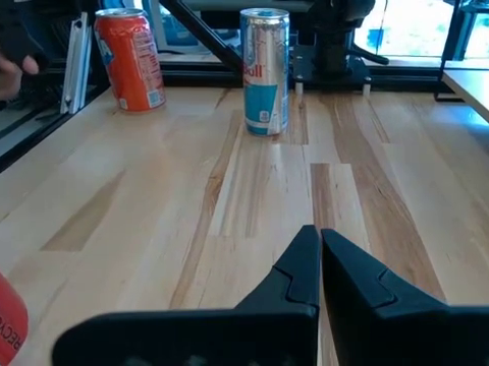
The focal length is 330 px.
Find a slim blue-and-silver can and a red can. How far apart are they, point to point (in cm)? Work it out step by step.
Slim blue-and-silver can: at (264, 21), depth ≈ 33.3 cm
Red can: at (121, 26), depth ≈ 38.4 cm
Difference across the image ≈ 17.3 cm
Depth difference = 38.4 - 33.3 = 5.1 cm
Total distance = √(difference across the image² + depth difference²) = √(17.3² + 5.1²) = 18.0 cm
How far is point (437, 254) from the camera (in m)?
0.259
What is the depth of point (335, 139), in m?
0.406
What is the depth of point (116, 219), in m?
0.282
